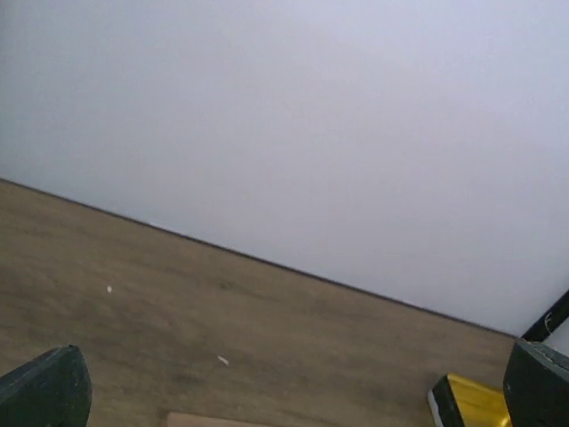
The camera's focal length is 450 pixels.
Question: Which is the far one, the spot at pixel column 438, row 287 or the spot at pixel column 222, row 9? Return JSON.
Answer: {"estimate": "spot at pixel column 438, row 287"}

Question: Quick one: depth of the spot at pixel column 90, row 31? Report lengths in m. Return JSON.
Answer: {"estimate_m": 0.628}

Question: How much depth separates the spot at pixel column 88, row 64 from the spot at pixel column 366, row 194? Report lengths in m. Return JSON.
Answer: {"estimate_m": 0.159}

Question: What's the camera depth reading for the spot at pixel column 115, row 67? Report lengths in m. Return JSON.
Answer: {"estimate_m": 0.657}

Question: Find the depth of the spot at pixel column 428, row 410. Report lengths in m. Return JSON.
Answer: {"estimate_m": 0.701}

Question: Quick check: how far is the spot at pixel column 222, row 9 from the spot at pixel column 115, row 67? Report lengths in m. Return JSON.
Answer: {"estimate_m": 0.176}

